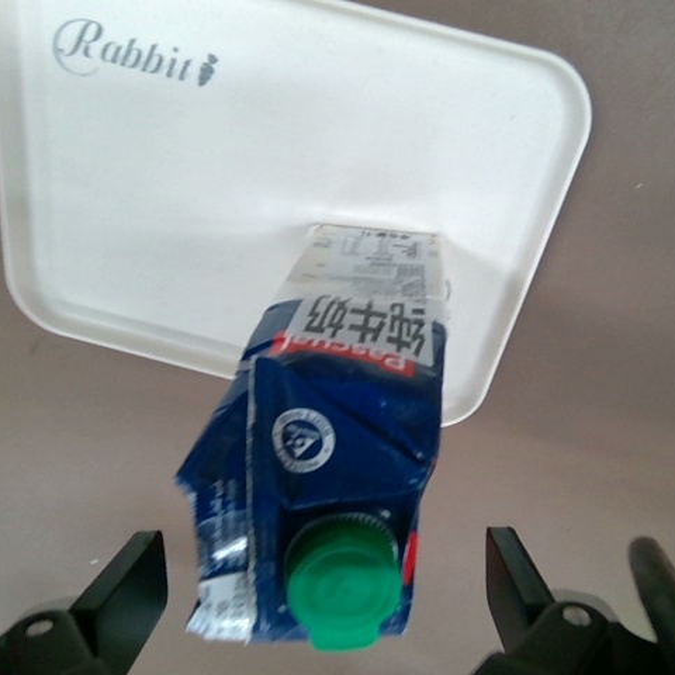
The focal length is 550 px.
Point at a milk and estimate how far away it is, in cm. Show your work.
Location: (338, 464)
Edges: (206, 426), (437, 447)
Size in pixels = √((437 - 206)² + (447 - 426)²) = 232 px
Actual size ≈ 6.5 cm
Distance from the camera = focal length × actual size / size in pixels = 550 × 6.5 / 232 = 15.4 cm
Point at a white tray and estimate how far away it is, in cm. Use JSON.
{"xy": [162, 183], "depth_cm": 30.0}
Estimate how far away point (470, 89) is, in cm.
26.2
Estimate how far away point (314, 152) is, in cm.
28.4
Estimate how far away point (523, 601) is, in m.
0.114
